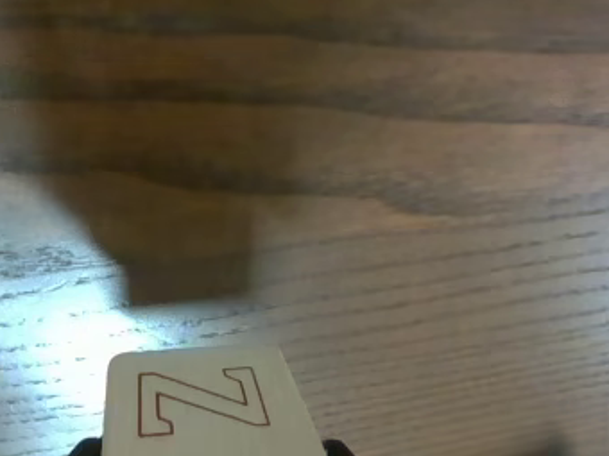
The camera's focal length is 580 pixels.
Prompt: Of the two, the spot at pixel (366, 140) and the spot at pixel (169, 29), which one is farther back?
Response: Of the spot at pixel (366, 140) and the spot at pixel (169, 29), the more distant from the viewpoint is the spot at pixel (366, 140).

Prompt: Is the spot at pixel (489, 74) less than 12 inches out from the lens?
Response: yes

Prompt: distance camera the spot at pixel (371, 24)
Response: Seen from the camera, the spot at pixel (371, 24) lies at a depth of 4.4 inches.

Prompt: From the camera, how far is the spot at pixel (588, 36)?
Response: From the viewpoint of this photo, the spot at pixel (588, 36) is 5.0 inches away.

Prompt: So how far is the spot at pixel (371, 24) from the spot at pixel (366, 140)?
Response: The Euclidean distance from the spot at pixel (371, 24) to the spot at pixel (366, 140) measures 0.9 inches.

